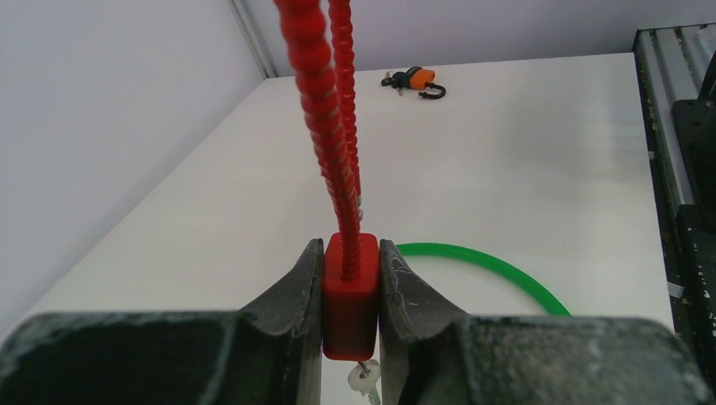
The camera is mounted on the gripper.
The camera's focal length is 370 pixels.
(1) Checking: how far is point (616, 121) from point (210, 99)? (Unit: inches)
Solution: 27.2 inches.
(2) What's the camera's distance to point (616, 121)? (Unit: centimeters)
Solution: 44.9 centimeters.
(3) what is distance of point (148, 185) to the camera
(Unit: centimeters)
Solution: 64.1 centimeters.
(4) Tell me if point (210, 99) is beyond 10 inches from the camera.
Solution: Yes.
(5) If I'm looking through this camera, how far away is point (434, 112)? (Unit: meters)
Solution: 0.570 meters.
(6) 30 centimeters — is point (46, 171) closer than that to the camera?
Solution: No.
